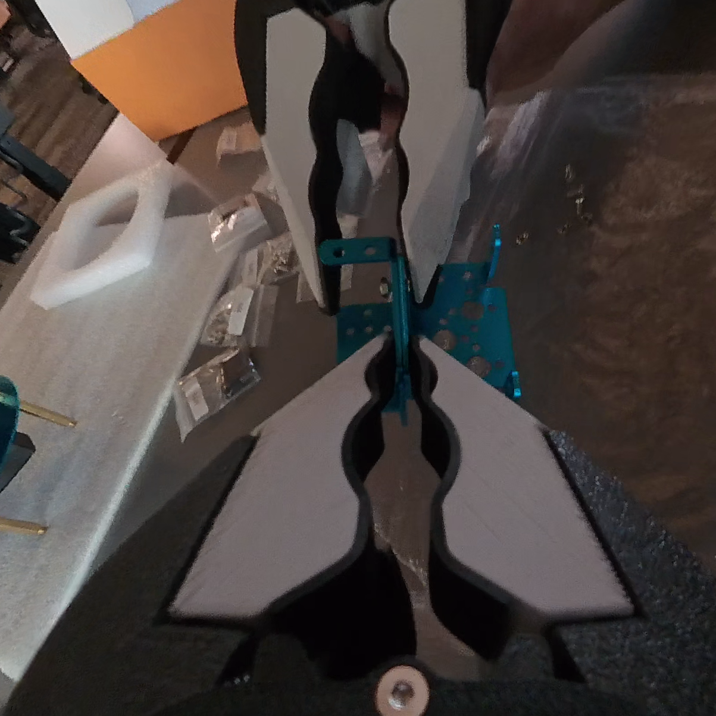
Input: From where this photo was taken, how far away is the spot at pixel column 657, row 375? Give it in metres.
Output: 0.176 metres
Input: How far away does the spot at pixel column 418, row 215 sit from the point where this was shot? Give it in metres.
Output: 0.148 metres
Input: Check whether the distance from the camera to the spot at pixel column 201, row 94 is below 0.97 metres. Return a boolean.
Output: True
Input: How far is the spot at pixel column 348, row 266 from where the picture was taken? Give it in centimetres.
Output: 28.9 centimetres
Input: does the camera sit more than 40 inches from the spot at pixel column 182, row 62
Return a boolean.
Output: False
